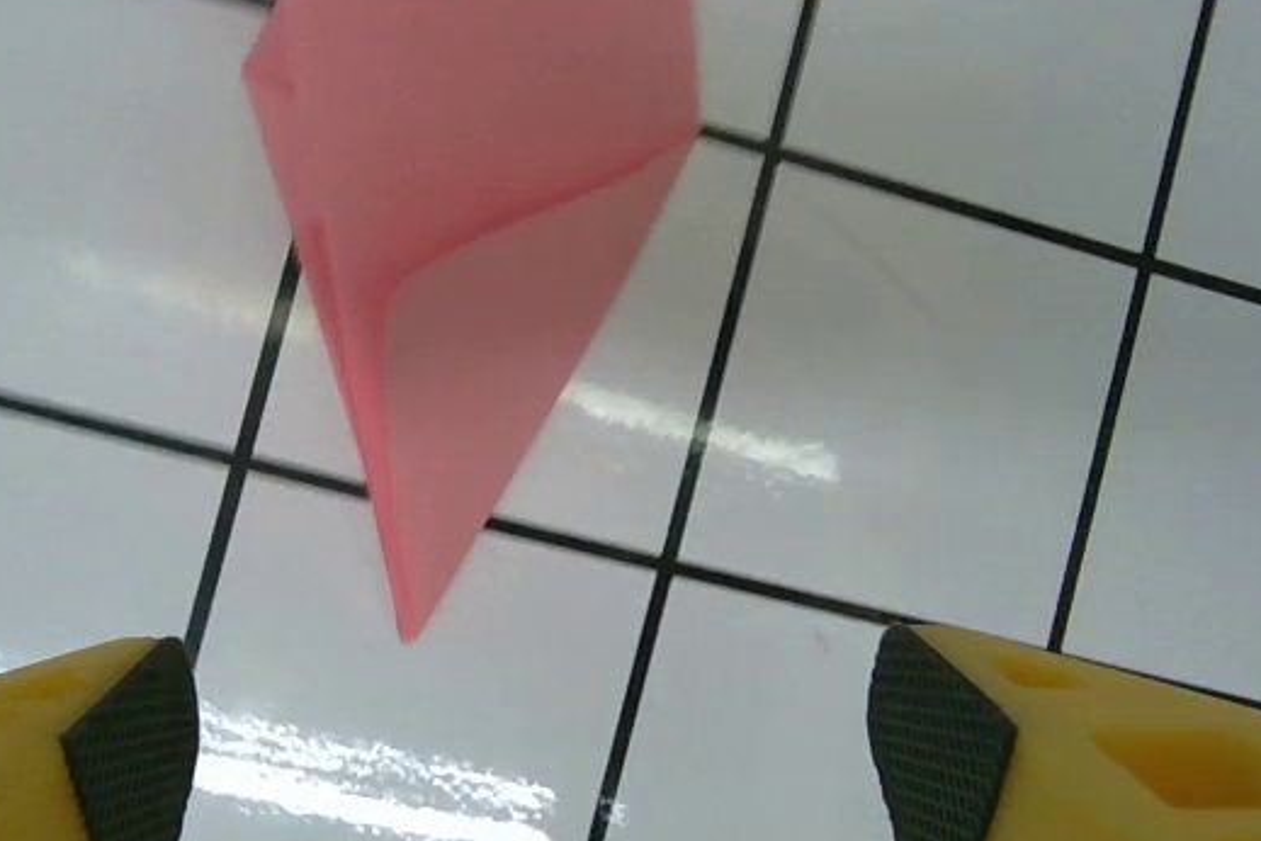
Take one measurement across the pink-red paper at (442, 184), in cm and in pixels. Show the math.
Physical size ≈ 8.9 cm
Edges: (279, 187), (670, 182)
Size in the image = √((670 − 279)² + (187 − 182)²) = 391 px
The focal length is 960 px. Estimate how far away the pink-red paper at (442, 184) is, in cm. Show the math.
Distance from the camera = focal length × physical size ÷ size in the image = 960 × 8.9 ÷ 391 = 21.9 cm
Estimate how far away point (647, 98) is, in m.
0.22
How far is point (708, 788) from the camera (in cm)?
22.4
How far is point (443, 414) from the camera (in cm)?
21.8
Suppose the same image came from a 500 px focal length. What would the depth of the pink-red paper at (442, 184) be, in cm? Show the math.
Distance from the camera = focal length × physical size ÷ size in the image = 500 × 8.9 ÷ 391 = 11.4 cm
